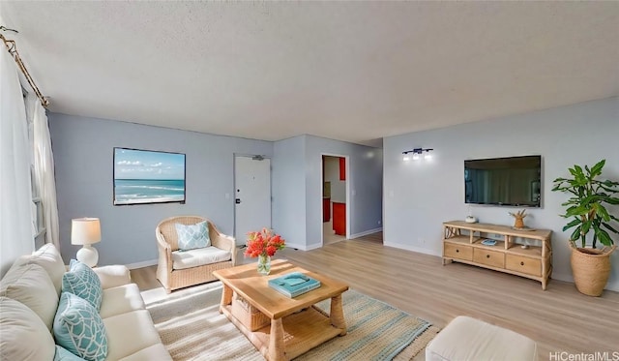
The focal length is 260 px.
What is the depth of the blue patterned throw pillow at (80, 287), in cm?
182.3
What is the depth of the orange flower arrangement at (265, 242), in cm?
247.3
